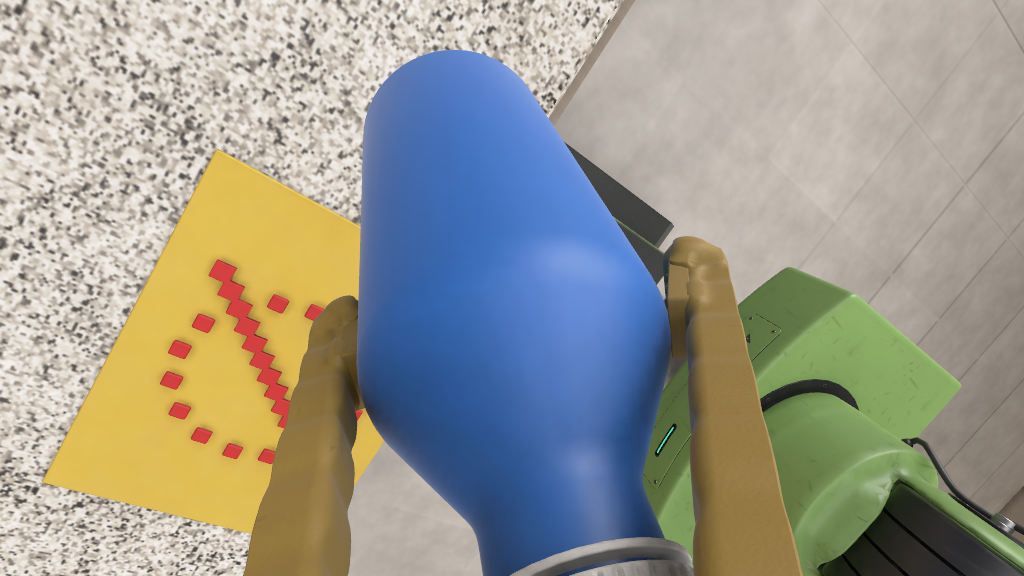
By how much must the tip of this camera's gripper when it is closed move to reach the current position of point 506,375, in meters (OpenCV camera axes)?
(-0.003, 0.013, -0.073)

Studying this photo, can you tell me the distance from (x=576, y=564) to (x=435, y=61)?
0.185m

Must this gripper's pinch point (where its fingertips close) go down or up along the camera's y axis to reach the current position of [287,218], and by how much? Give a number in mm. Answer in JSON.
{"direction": "up", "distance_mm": 68}

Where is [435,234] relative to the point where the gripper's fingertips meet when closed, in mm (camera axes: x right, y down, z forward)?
(-19, -16, -56)

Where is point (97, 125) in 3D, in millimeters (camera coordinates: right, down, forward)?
(-336, -132, 412)

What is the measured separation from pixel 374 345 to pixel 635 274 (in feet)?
0.202

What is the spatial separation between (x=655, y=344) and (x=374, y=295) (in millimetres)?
67

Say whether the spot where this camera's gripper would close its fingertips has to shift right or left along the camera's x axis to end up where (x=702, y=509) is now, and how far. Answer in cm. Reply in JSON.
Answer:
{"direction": "right", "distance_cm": 2.5}

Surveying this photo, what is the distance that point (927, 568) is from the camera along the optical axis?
398 mm

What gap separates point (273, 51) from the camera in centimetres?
42.6

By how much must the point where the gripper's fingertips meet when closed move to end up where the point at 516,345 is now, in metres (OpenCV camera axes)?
(-0.001, 0.007, -0.072)

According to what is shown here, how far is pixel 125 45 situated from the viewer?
39.9cm

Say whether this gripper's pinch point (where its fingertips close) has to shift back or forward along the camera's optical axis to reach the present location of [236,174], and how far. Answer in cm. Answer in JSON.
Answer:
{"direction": "forward", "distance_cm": 27.5}

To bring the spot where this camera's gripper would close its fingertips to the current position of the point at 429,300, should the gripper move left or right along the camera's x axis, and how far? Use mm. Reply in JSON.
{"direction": "left", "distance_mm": 19}

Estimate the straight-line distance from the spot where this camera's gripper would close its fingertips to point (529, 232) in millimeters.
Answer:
64

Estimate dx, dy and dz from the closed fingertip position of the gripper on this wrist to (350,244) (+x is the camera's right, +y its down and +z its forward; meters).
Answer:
(-0.159, -0.046, 0.323)

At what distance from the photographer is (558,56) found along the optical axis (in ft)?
1.604

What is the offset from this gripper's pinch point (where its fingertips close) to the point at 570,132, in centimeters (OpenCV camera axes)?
(16.7, -45.1, 129.0)

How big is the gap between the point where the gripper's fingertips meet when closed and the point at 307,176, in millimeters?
366

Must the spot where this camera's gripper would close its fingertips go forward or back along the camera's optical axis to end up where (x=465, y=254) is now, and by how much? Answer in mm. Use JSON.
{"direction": "back", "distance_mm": 64}
